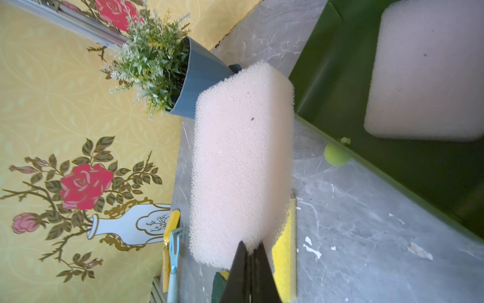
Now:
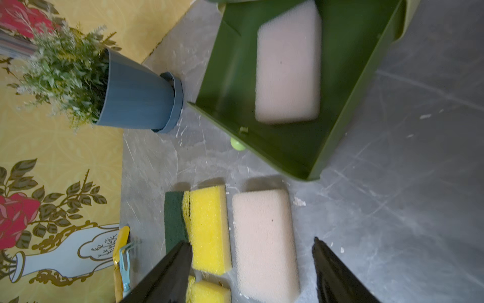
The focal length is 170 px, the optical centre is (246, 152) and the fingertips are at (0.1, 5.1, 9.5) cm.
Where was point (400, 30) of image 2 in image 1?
out of view
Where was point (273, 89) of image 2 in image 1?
[402, 92]
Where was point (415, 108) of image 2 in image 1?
out of view
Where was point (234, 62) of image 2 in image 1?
[327, 55]
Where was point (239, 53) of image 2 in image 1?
[336, 44]
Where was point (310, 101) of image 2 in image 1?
[472, 116]
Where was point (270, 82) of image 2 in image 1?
[398, 83]
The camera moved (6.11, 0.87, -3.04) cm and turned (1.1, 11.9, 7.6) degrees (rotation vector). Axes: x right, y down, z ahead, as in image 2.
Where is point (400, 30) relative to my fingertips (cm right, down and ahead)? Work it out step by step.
Match in image 1: out of view, so can't triangulate
Estimated depth ~ 13.8 cm
Right of the camera ~ 12.5 cm
Down from the camera ~ -9.3 cm
Offset = (right, down, depth) - fingertips = (12.5, -9.3, 13.8) - (0.1, 5.1, 9.5) = (12.4, -14.4, 4.3) cm
If I closed now, would that point be between the fingertips? no
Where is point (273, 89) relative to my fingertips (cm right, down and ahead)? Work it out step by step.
Match in image 1: (402, 92)
Lens distortion: small
With the camera's turn undone = (402, 92) rotated by (-1.1, -11.9, -7.6) degrees = (339, 89)
Shift in x = 339 - 273 = 66 px
Pixels from centre = 339 - 246 = 93 px
Depth = (focal length * move right - pixels from centre * move ahead) / shift = (170 * 6.11 - 93 * (-3.04)) / 66 = (1038.7 - (-282.72)) / 66 = 1321.42 / 66 = 20.0 cm
Right of the camera ~ 3.1 cm
Down from the camera ~ -6.9 cm
Offset = (right, down, depth) - fingertips = (3.1, -6.9, 20.0) - (0.1, 5.1, 9.5) = (3.0, -12.0, 10.5) cm
If I closed now, would that point be between the fingertips? no
